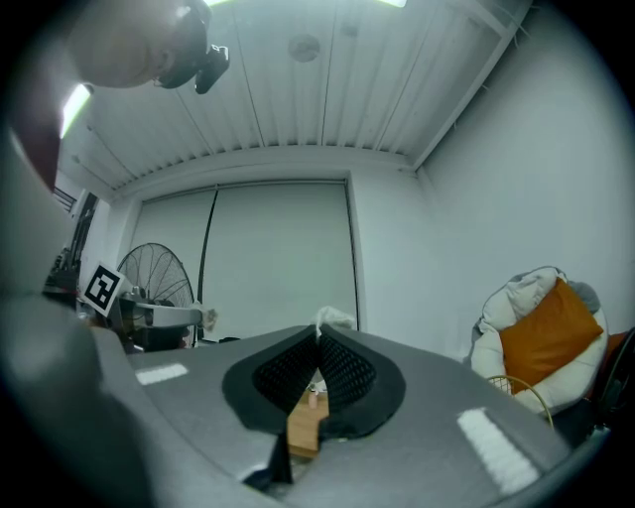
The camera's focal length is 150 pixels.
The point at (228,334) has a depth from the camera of 1319 mm.
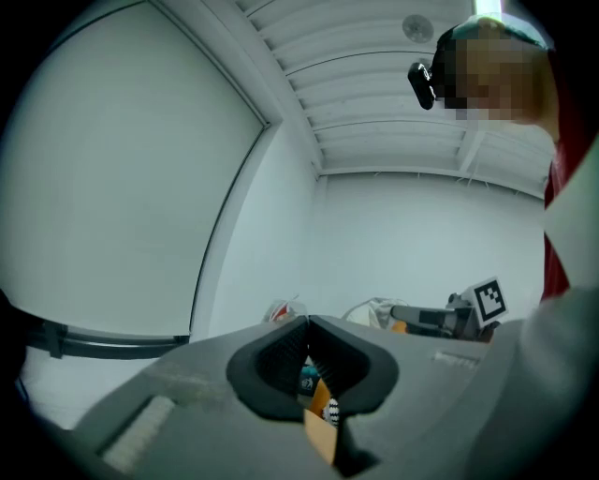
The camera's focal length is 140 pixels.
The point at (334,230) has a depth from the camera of 1702 mm.
